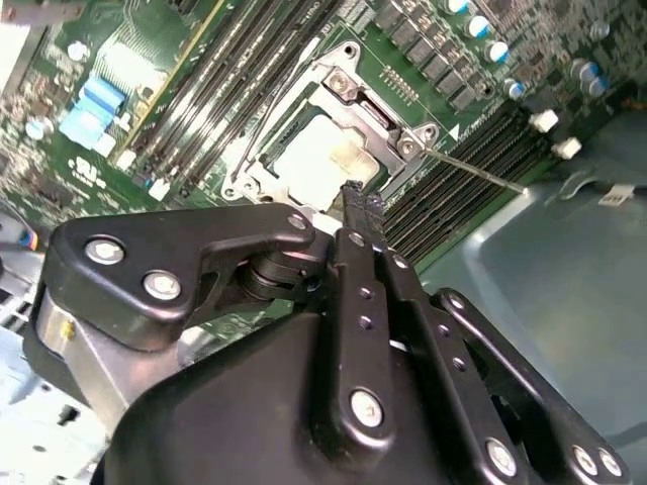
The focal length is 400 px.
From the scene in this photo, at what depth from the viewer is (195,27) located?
177 millimetres

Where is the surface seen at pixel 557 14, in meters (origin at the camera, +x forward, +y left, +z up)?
(0.175, -0.104, 0.100)

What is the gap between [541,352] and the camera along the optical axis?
0.160 metres

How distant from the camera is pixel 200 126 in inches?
7.73

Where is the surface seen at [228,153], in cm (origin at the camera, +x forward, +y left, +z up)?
(20.5, 4.7, 4.5)

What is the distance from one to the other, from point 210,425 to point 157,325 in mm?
20

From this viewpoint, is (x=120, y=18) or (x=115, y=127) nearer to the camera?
(x=120, y=18)

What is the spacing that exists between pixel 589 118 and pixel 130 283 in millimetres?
223

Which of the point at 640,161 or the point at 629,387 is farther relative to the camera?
the point at 640,161

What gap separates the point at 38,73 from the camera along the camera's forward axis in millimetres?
186

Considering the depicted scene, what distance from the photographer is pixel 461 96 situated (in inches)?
7.34

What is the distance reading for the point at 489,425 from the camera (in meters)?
0.070

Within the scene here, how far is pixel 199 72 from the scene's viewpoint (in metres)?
0.184

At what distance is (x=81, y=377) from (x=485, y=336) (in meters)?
0.092

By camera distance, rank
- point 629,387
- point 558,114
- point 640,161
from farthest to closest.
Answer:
point 558,114
point 640,161
point 629,387

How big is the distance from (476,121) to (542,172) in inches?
1.90

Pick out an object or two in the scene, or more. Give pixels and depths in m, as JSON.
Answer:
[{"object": "thin locking lever", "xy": [475, 168], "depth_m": 0.209}]

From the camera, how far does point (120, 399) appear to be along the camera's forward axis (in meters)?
0.062
